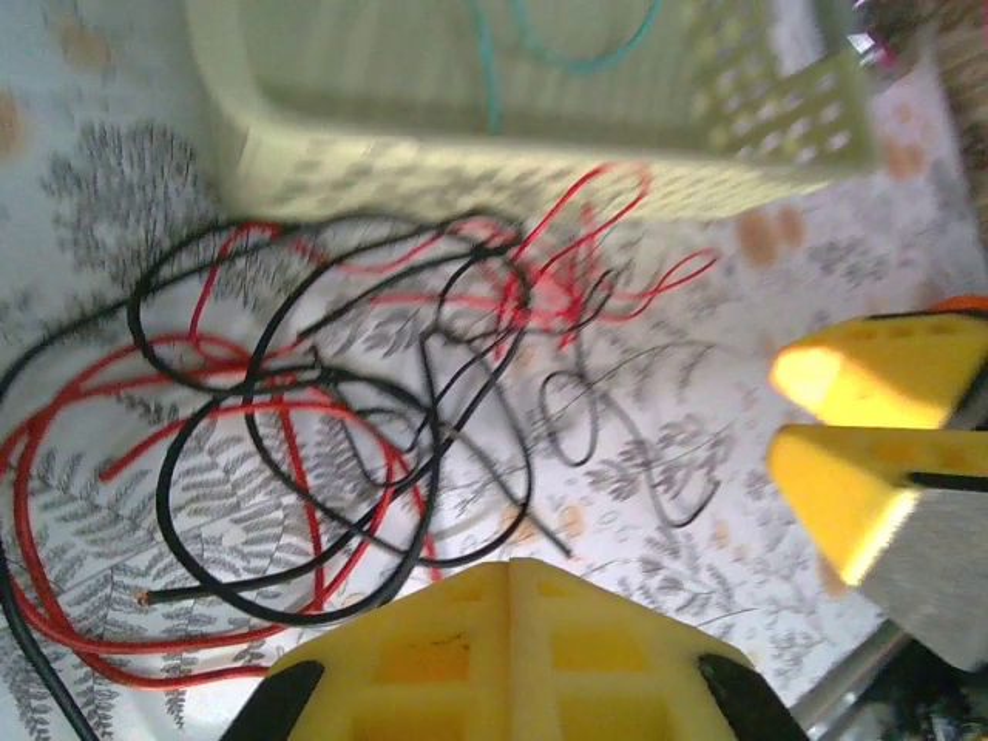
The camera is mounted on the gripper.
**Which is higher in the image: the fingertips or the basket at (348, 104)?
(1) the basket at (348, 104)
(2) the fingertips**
1

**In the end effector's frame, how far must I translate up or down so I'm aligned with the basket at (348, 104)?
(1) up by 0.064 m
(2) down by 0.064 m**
1

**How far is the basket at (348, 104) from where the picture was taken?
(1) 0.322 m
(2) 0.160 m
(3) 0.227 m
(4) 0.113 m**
3

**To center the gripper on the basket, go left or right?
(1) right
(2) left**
2

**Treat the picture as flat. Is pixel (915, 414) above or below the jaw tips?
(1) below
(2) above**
2

